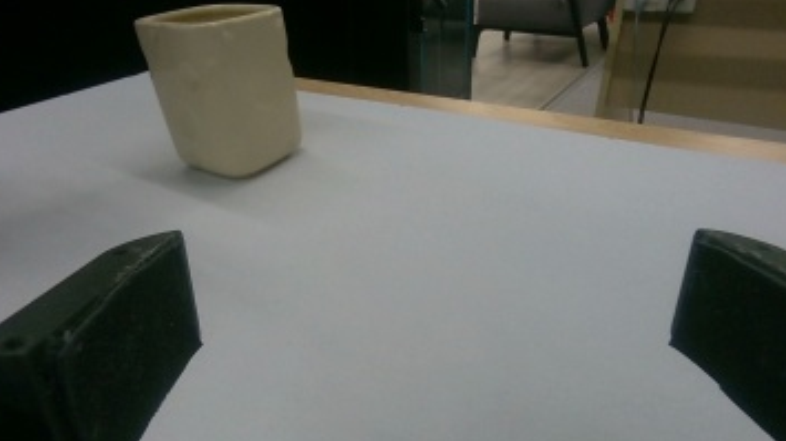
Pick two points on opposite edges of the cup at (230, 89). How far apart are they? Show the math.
Physical span ~ 9.7 cm
Endpoints: (161, 103), (293, 77)
Span in pixels = sqrt((293 - 161)**2 + (103 - 77)**2) = 135 px
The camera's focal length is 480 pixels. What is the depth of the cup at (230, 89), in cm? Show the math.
Depth = focal length * physical span / span in pixels = 480 * 9.7 / 135 = 34.5 cm
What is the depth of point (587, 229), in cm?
28.2
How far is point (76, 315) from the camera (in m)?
0.061
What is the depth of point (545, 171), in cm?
34.7
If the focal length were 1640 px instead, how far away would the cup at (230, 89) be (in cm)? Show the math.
Depth = focal length * physical span / span in pixels = 1640 * 9.7 / 135 = 117.8 cm
